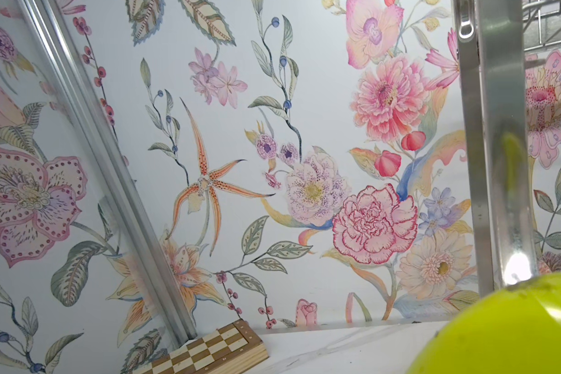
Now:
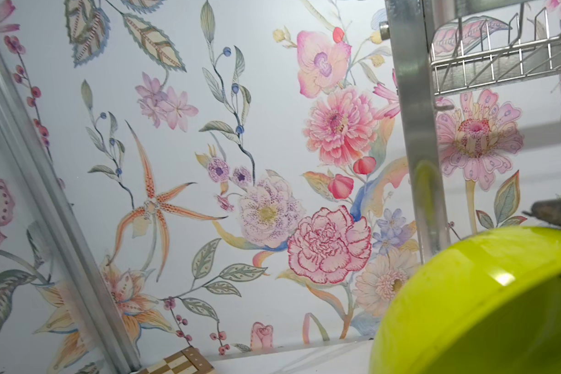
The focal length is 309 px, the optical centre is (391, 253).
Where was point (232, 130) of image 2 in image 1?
[280, 106]
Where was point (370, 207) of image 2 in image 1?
[418, 185]
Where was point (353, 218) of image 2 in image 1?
[399, 197]
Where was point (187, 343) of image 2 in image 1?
[237, 316]
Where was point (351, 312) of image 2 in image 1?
[394, 293]
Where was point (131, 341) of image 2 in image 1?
[188, 311]
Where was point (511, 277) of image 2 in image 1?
moved
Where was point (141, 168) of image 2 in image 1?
[195, 145]
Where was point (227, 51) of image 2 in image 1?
[275, 21]
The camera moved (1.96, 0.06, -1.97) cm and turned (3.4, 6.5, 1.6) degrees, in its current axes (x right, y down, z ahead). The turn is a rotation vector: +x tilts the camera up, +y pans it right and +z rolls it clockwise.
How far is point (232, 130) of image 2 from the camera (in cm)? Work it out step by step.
In image 1: (280, 106)
Lens distortion: small, but non-square pixels can throw off triangulation
Depth by eye ≈ 50.5 cm
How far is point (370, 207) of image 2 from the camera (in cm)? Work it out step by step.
In image 1: (418, 185)
Lens distortion: small
With the camera's turn undone = (418, 185) rotated by (-3.4, -6.5, -1.6) degrees = (381, 204)
Disparity in x = 381 − 370 = 11 px
Pixels from centre = 381 − 391 = -10 px
Depth = (focal length × move right − pixels from centre × move ahead) ÷ disparity = (309 × 1.96 − (-10) × (-1.97)) ÷ 11 = (605.64 − 19.7) ÷ 11 = 585.94 ÷ 11 = 53.3 cm
